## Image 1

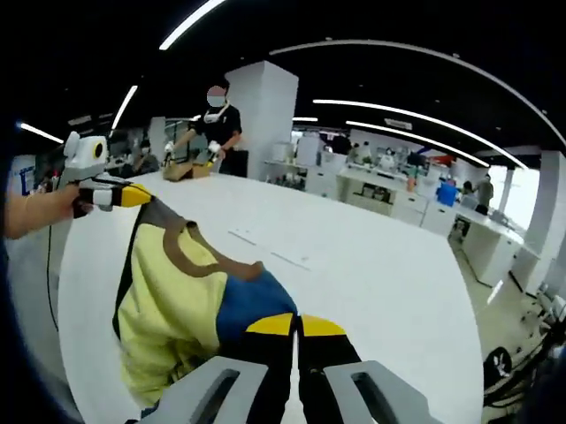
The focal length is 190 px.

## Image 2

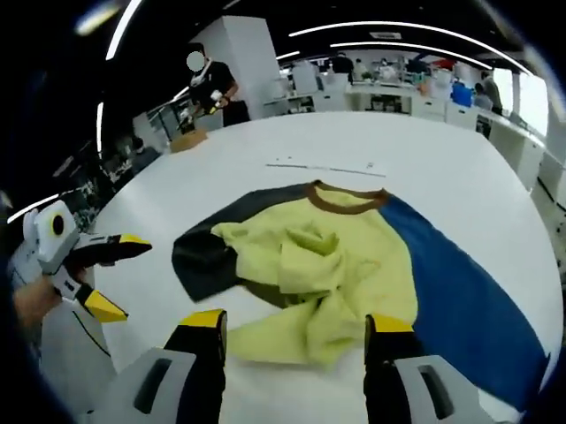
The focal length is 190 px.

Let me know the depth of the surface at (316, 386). The camera is 4.5 inches from the surface at (316, 386).
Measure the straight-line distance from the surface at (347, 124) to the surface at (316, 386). I'd say 28.0 inches.
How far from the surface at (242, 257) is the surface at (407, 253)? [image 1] ~19.4 inches
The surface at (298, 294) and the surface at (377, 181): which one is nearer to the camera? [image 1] Closer: the surface at (298, 294)
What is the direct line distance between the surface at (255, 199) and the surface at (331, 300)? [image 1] 24.9 inches or so.
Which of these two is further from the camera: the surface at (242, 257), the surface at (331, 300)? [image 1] The surface at (242, 257) lies farther out.
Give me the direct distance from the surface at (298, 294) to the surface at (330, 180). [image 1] It comes to 84.6 inches.
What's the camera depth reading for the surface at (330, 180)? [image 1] 91.0 inches, roughly.
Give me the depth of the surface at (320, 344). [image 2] Estimated at 4.7 inches.
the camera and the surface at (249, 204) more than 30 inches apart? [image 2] no
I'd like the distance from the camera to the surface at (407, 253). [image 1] Close to 20.3 inches.
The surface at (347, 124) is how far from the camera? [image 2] I'd say 23.0 inches.
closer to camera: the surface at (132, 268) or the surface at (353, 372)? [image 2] Pretty sure it's the surface at (353, 372).
